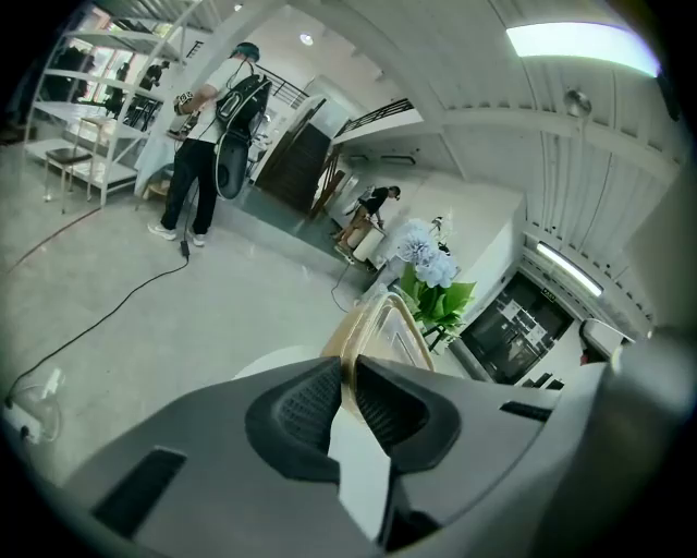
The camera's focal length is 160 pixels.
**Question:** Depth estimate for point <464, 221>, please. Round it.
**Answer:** About 224 cm

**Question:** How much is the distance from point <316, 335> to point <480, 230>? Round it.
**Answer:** About 262 cm

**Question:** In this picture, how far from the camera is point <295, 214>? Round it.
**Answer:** About 305 cm

